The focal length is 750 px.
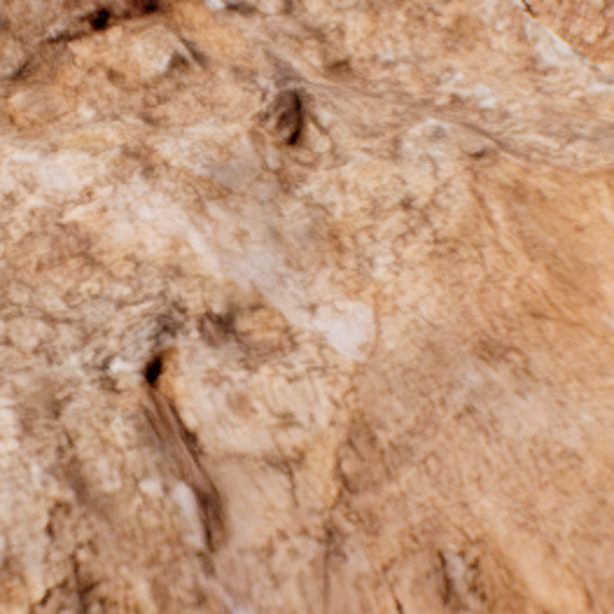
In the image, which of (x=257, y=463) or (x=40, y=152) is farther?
(x=40, y=152)

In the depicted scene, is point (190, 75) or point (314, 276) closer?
point (314, 276)

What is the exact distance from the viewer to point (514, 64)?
76.1ft

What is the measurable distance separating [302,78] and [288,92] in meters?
1.67

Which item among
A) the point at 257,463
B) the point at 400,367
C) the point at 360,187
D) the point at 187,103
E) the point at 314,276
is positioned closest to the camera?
the point at 257,463

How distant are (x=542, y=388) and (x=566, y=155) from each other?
630cm

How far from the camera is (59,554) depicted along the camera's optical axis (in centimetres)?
1021

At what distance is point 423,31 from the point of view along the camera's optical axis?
23.9 metres

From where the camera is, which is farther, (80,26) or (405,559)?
(80,26)

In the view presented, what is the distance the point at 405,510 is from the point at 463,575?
4.34 ft

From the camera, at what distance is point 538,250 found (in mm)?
16754

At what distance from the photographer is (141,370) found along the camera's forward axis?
13.2 metres

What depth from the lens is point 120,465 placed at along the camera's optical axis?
1142 cm

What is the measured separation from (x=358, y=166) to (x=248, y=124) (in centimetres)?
302

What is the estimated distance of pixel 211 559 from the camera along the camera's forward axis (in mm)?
11453

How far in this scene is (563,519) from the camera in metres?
14.6

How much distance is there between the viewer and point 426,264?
53.6 feet

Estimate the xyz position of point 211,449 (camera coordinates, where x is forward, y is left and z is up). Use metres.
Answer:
(12.77, 1.69, -2.37)

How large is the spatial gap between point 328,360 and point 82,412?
494 centimetres

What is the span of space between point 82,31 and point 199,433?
12561 mm

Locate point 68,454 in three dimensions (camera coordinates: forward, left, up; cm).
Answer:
(1120, 369, -225)

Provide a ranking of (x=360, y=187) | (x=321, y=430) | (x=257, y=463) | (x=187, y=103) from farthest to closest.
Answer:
(x=187, y=103)
(x=360, y=187)
(x=321, y=430)
(x=257, y=463)

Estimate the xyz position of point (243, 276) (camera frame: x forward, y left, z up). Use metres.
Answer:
(15.34, 1.37, 0.65)
